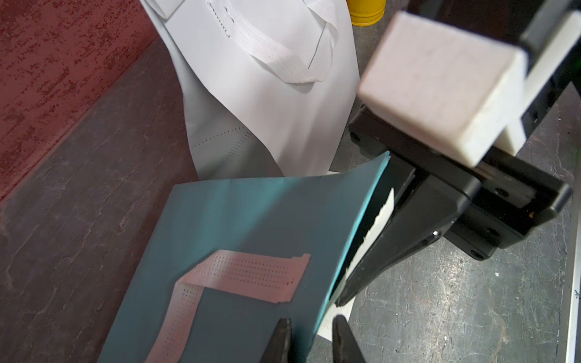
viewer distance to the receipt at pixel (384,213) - 12.2 cm
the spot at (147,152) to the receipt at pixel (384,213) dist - 37.8 cm
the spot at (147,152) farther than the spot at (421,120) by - 33.2 cm
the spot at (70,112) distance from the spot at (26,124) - 5.6 cm
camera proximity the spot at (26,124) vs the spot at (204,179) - the spot at (204,179)
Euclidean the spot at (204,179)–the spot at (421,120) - 28.9 cm
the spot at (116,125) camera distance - 41.4 cm
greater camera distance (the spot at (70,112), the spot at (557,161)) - the spot at (70,112)
